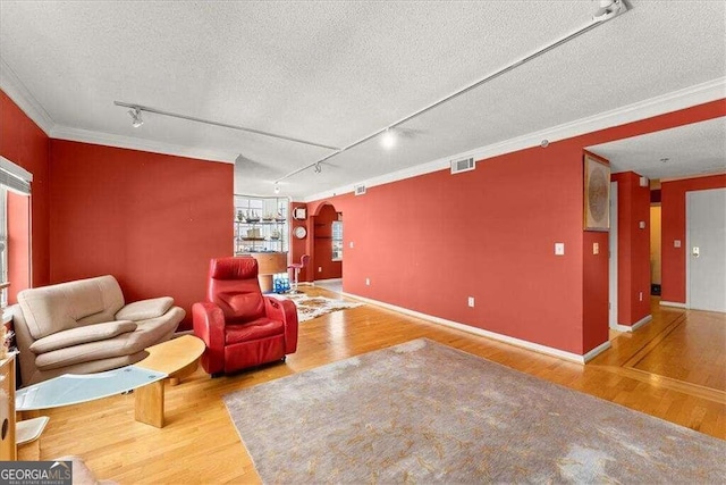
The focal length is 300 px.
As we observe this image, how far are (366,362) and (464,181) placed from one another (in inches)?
113

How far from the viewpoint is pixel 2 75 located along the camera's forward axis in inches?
88.9

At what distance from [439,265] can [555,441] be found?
9.71 ft

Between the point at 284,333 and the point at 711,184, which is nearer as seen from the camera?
the point at 284,333

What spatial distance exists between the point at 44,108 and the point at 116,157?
86 centimetres

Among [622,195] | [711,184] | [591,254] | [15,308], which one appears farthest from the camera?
[711,184]

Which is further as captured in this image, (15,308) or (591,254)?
(591,254)

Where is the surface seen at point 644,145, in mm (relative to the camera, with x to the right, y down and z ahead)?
(2862, -979, 3045)

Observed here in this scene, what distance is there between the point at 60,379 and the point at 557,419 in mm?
3439

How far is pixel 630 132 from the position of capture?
2.88 metres

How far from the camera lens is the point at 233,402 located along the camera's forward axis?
2.43m

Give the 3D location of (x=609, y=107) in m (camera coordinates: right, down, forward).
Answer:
(2.33, -1.27, 2.83)

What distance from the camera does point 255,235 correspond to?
25.4 ft

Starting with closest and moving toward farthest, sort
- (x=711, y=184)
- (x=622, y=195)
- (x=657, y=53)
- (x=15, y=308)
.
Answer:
(x=657, y=53), (x=15, y=308), (x=622, y=195), (x=711, y=184)

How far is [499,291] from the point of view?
13.0 ft

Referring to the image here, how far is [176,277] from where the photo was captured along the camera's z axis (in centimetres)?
410

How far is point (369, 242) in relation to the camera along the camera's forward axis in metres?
6.29

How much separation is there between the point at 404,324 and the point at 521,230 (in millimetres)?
2181

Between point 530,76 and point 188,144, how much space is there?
4.00 meters

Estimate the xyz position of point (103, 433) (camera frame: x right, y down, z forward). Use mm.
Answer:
(-1771, 1302, 2049)

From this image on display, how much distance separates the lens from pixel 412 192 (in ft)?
17.2

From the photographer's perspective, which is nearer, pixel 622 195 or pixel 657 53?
pixel 657 53

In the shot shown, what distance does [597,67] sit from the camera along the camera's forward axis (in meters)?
2.20
